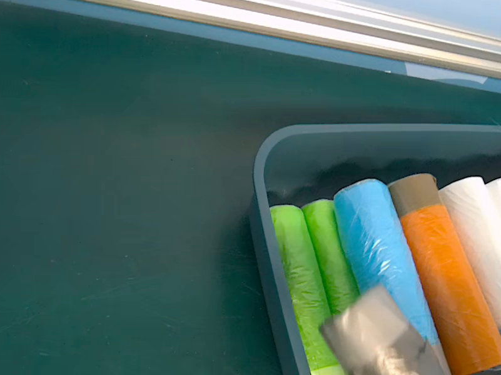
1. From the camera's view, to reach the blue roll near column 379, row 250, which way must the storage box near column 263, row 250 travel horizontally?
right
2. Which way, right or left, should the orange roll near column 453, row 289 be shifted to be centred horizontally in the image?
left
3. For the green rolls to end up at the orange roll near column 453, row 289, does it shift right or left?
right
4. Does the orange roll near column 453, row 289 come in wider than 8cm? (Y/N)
N
